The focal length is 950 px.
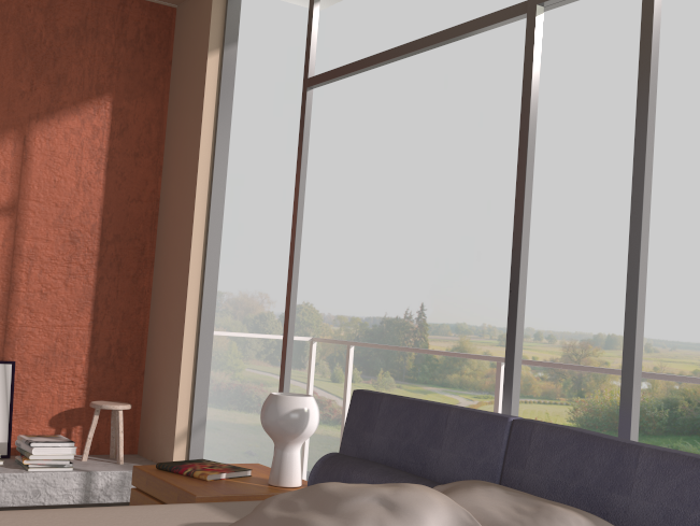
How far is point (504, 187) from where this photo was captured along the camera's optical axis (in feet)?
73.0

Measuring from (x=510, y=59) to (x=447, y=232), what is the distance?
4.35 meters

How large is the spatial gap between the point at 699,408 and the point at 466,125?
8322 millimetres

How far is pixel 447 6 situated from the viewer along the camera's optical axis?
22735 mm

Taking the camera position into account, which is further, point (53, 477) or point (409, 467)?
point (53, 477)

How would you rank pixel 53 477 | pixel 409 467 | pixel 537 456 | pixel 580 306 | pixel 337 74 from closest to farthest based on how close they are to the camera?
pixel 537 456, pixel 409 467, pixel 337 74, pixel 53 477, pixel 580 306

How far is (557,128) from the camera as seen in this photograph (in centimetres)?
2222

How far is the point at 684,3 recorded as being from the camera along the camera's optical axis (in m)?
22.1

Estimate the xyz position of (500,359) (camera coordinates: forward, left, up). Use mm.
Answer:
(4526, -714, -459)

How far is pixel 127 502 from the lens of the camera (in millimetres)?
5819

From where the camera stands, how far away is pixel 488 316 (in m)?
22.1

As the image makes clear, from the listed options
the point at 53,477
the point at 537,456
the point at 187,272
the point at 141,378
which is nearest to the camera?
the point at 537,456

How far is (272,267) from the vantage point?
74.8 feet

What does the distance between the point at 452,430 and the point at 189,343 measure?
2.94m

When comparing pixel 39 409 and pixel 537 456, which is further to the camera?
pixel 39 409

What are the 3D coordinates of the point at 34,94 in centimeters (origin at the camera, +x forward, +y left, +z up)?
(569, 188, 101)

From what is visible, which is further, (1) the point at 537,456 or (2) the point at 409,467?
(2) the point at 409,467

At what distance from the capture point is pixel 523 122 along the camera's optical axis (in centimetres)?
341

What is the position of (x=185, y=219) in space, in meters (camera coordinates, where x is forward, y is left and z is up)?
(5.71, 0.99, 0.26)

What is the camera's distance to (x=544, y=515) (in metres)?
2.22

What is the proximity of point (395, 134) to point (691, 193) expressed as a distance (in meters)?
6.93

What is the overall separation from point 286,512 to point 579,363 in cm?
2008

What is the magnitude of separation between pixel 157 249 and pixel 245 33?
59.5 ft
